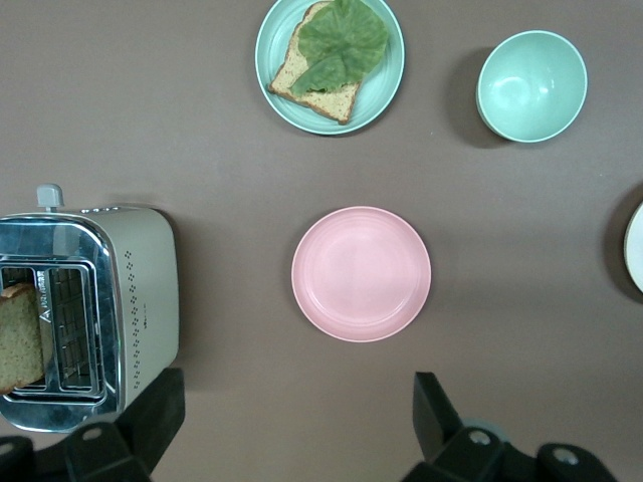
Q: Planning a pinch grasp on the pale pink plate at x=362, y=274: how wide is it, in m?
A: Maybe 0.202 m.
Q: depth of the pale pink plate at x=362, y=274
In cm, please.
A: I'd say 57.8 cm.
